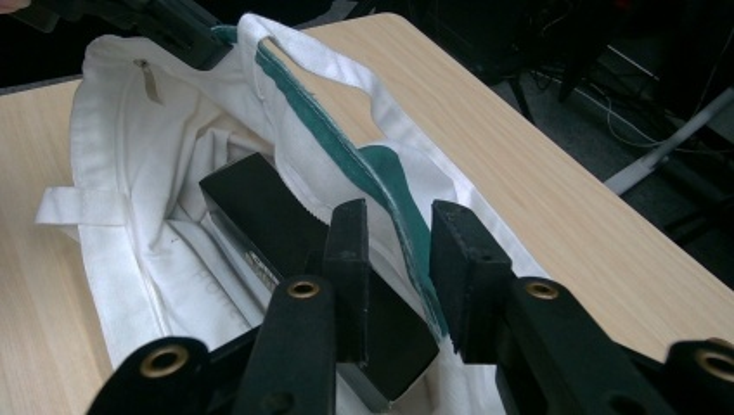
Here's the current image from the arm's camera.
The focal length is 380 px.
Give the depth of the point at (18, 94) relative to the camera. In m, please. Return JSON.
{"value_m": 0.335}
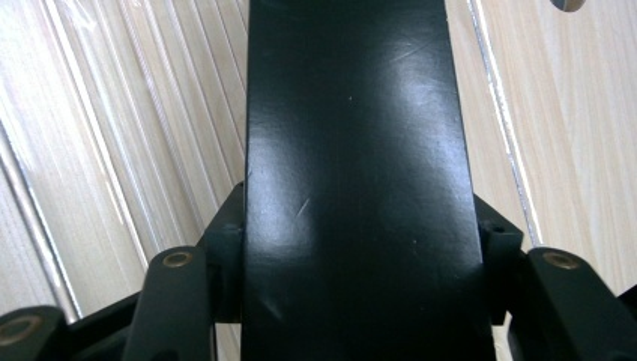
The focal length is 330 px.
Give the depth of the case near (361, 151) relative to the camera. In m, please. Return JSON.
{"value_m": 0.076}
